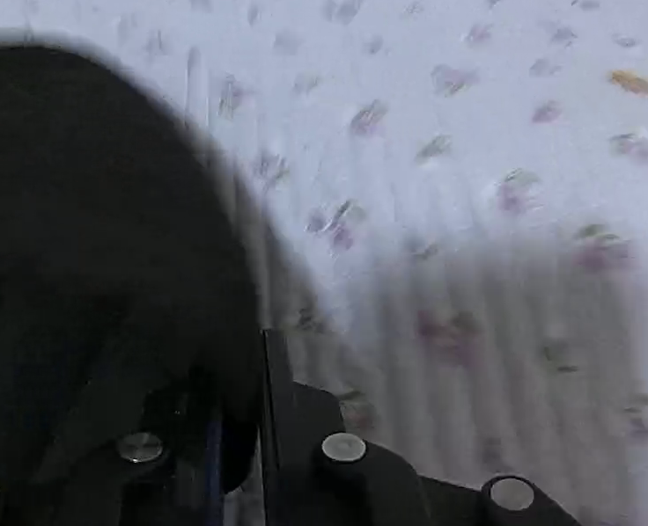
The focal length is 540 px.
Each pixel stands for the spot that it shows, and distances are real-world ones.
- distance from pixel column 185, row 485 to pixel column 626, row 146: 15.8 centimeters
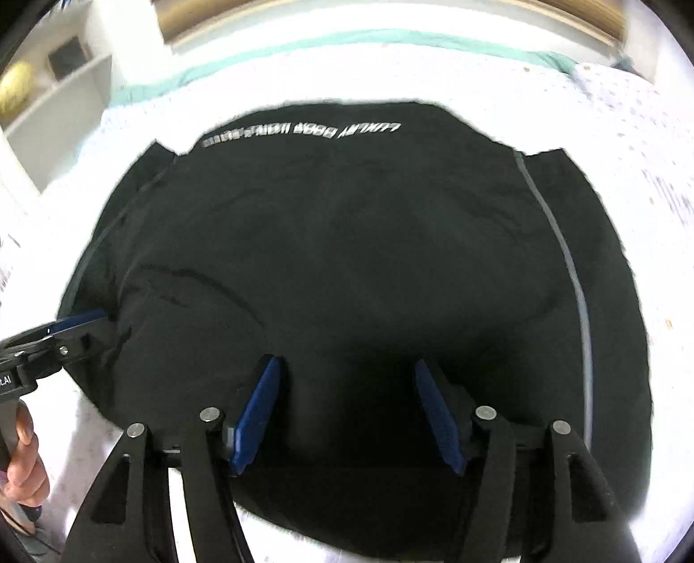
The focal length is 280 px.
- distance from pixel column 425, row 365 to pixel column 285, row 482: 8.7 centimeters
